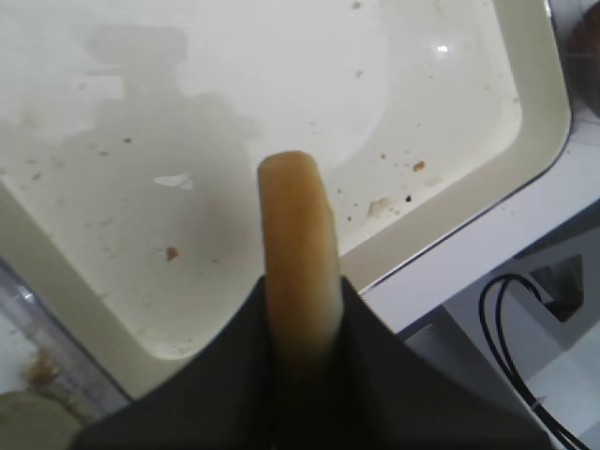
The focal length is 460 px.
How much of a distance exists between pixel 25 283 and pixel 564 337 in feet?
1.461

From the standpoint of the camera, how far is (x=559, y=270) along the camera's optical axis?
45.4 cm

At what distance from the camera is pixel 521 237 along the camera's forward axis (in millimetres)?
286

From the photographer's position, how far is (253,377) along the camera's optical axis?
2.84 inches

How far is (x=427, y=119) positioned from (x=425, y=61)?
29 mm

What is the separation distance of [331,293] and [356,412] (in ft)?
0.082

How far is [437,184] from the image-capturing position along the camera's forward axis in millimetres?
251

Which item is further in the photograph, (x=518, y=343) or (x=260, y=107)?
(x=518, y=343)

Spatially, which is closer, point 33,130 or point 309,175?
point 309,175

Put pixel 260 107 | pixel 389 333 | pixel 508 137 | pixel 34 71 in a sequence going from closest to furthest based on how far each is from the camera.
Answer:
pixel 389 333 < pixel 34 71 < pixel 260 107 < pixel 508 137

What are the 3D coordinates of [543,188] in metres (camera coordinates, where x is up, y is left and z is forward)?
(0.009, -0.145, 0.277)

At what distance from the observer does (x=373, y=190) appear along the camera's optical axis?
0.788ft

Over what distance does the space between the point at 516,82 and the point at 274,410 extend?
221mm

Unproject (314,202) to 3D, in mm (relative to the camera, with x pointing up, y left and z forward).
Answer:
(0, -3, 94)

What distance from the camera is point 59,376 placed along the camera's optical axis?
21.8cm

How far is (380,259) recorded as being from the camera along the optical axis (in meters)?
0.237

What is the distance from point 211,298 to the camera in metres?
0.230
